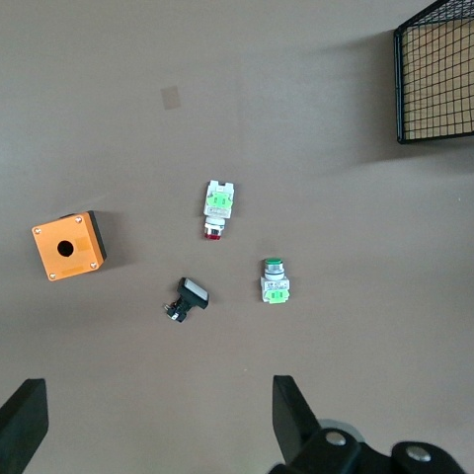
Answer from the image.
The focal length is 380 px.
Q1. Is the orange box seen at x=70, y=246 still farther away than 10 cm along the line the tool tip is pointing? Write 1 for yes and 0 for no.
A1. 1

Q2. Gripper needs to face the orange box. What's the shift across and up/down?
A2. left 14.7 cm, up 2.4 cm

